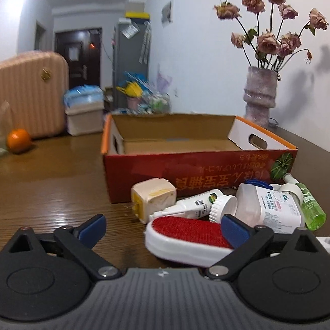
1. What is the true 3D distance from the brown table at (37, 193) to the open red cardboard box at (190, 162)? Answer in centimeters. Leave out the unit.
23.3
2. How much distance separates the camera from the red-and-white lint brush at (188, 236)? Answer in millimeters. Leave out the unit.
151
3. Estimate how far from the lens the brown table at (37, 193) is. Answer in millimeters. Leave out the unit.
243
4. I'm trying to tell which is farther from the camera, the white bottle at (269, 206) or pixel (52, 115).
pixel (52, 115)
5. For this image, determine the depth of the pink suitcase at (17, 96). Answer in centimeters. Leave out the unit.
35.6
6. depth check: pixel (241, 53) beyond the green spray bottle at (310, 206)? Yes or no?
yes
